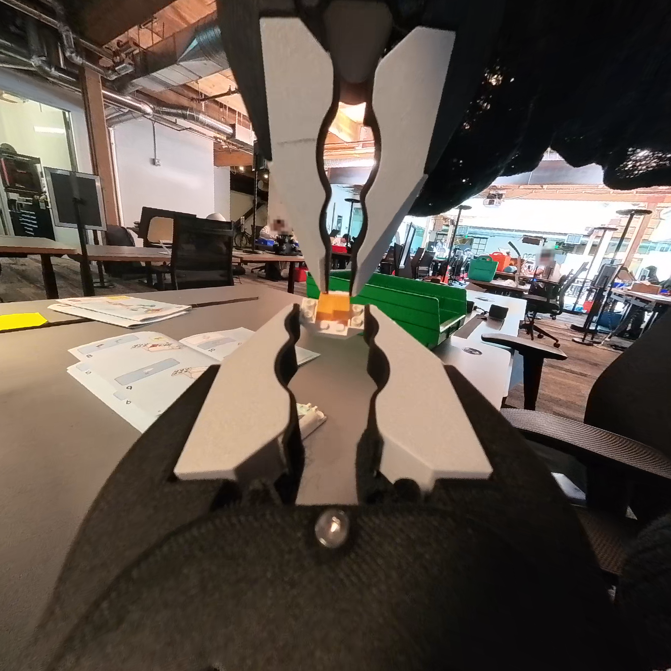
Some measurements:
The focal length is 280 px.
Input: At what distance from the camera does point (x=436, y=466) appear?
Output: Around 6.4 centimetres.
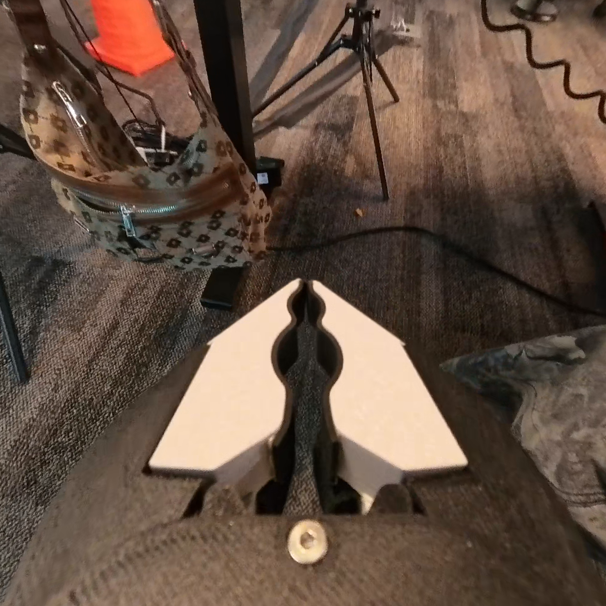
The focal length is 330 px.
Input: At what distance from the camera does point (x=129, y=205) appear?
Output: Around 38.4 centimetres.
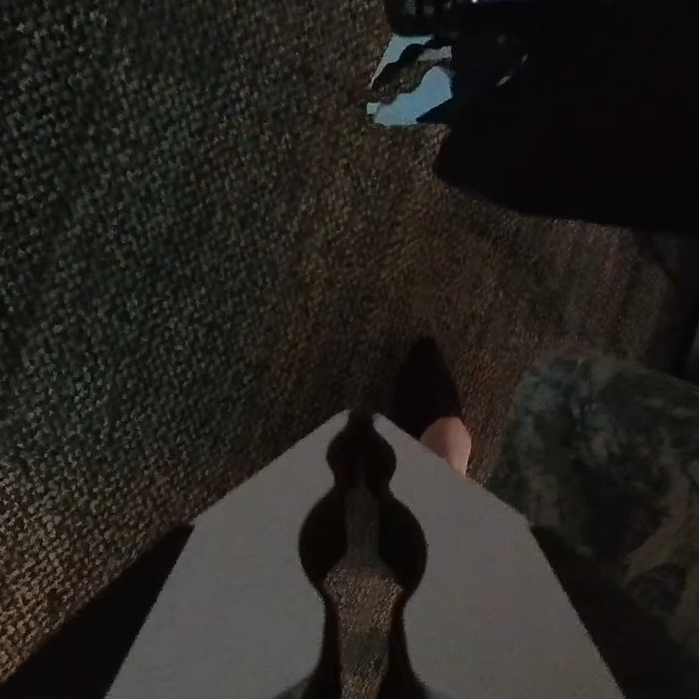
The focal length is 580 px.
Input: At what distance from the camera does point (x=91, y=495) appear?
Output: Around 41.7 centimetres.
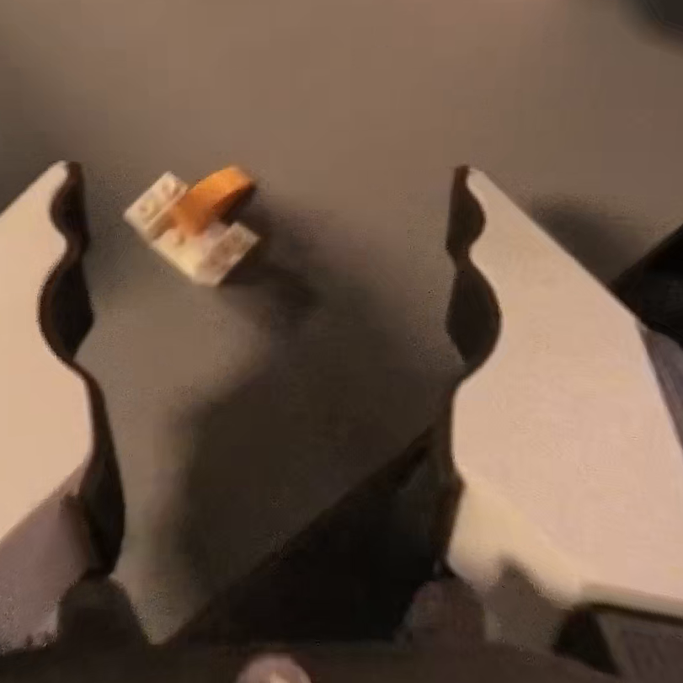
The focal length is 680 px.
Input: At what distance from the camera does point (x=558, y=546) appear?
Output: Around 7.1 centimetres.
